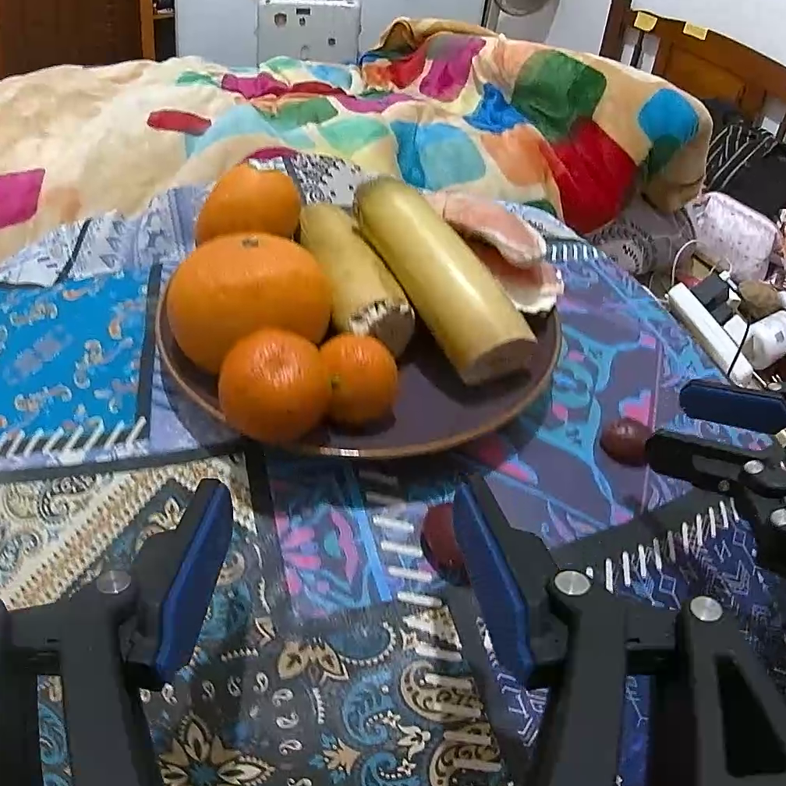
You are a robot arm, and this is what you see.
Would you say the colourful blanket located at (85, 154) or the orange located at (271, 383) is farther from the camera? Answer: the colourful blanket
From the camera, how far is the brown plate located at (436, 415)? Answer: roughly 18.8 centimeters
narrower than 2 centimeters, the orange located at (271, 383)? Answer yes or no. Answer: no
